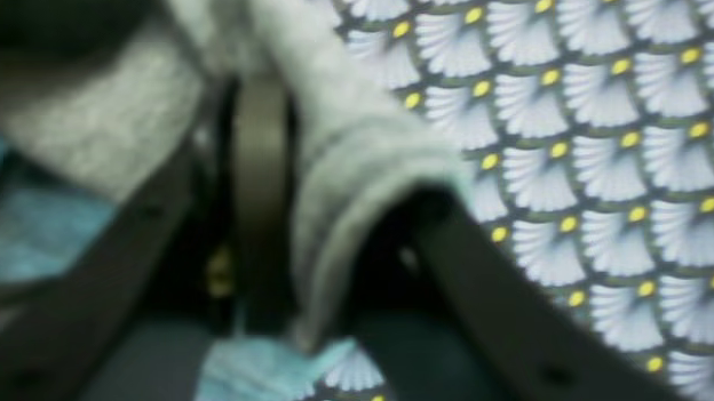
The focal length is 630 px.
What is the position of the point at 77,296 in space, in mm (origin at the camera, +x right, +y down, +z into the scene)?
(-31, 11, 68)

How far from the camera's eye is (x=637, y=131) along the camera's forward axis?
0.808ft

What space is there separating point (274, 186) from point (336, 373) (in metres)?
0.164

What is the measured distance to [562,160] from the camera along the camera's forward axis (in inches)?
9.63

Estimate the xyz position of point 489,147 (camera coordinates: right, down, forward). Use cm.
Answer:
(4.9, -2.0, 24.2)

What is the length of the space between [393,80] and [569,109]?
6.8 cm

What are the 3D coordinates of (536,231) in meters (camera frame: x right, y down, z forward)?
(0.067, 0.011, 0.246)

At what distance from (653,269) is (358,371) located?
0.118m

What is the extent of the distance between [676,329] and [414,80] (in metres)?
0.137

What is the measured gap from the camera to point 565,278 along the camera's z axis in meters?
0.248

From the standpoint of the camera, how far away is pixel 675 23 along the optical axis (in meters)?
0.245

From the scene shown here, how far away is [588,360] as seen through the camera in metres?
0.064

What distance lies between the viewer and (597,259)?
0.816 feet

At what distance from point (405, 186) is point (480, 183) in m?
0.159

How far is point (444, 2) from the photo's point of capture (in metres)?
0.236

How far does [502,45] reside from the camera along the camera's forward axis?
23.9 cm

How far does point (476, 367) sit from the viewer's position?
68mm
